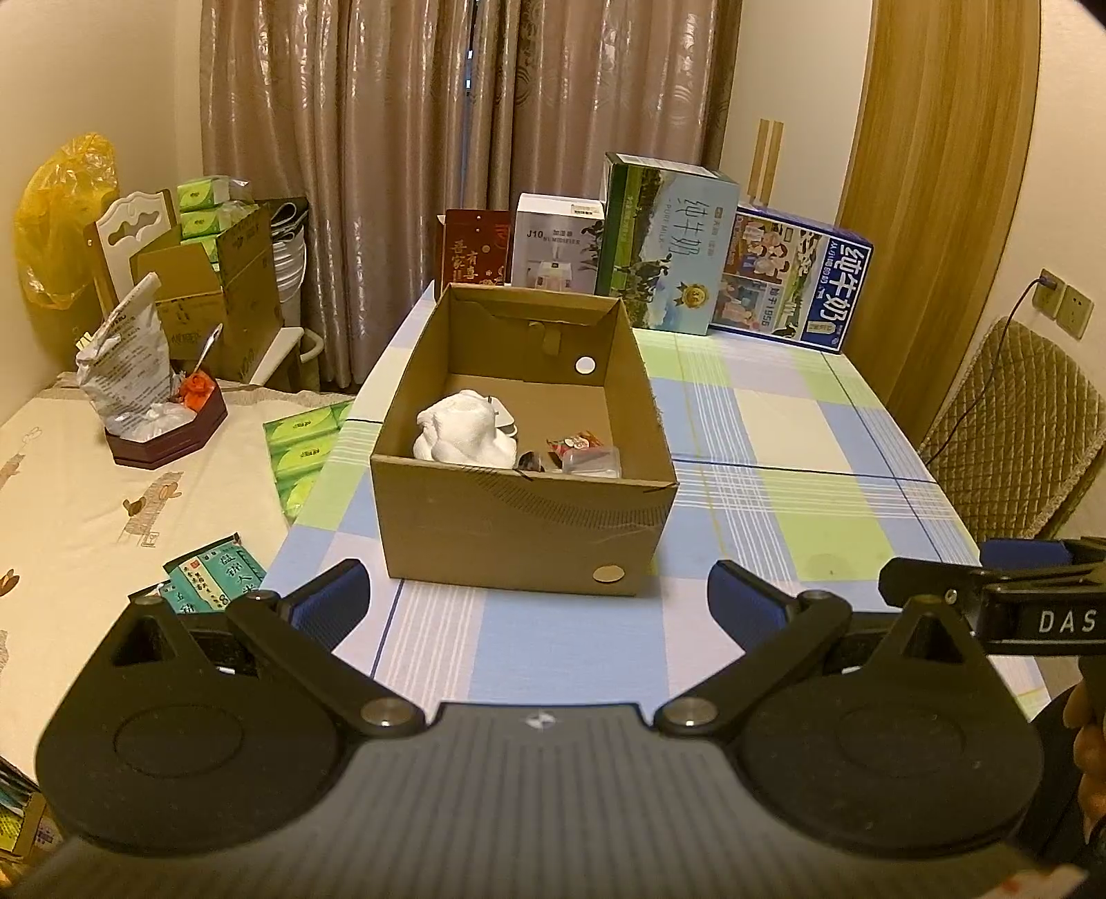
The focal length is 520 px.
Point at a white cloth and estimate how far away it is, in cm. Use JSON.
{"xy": [458, 426], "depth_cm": 41.3}
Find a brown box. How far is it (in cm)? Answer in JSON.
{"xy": [554, 532], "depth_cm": 36.4}
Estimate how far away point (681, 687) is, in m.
0.350
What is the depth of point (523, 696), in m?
0.337
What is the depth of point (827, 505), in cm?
53.1
